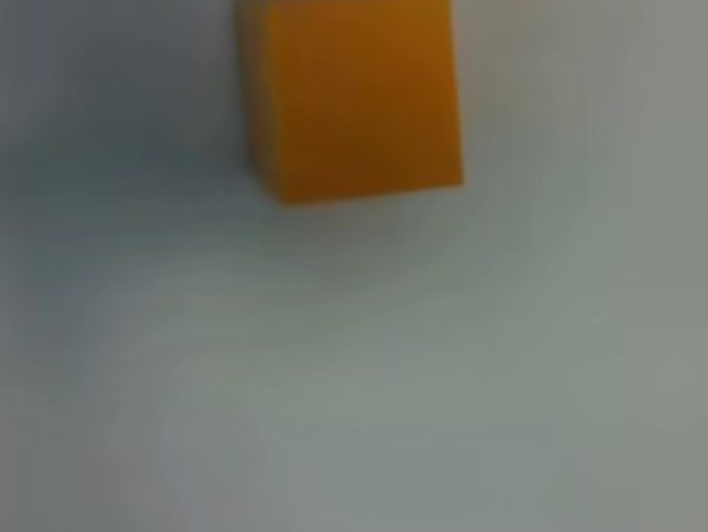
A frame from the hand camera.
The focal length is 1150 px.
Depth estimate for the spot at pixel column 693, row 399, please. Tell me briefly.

That's 0.298 meters.

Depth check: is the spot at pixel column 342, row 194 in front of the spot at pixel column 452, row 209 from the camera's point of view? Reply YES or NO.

YES

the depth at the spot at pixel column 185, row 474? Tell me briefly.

Roughly 0.275 meters.

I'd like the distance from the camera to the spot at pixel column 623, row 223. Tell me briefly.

Looks like 0.286 meters.

